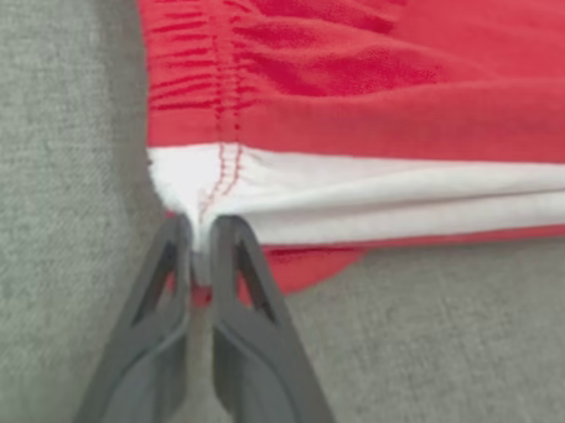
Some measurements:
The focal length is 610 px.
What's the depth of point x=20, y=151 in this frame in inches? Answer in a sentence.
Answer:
It's 4.1 inches away.
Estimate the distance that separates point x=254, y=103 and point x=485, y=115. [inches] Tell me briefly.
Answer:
Roughly 2.2 inches.
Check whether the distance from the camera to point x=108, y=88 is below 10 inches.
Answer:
yes
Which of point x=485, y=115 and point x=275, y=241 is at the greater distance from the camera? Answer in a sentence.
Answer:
Point x=485, y=115 sits farther back.
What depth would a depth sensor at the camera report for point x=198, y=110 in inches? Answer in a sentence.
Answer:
It's roughly 4.4 inches from the lens.
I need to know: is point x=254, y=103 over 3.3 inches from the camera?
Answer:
yes
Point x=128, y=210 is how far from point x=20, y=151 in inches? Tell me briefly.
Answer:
Best guess: 0.9 inches.
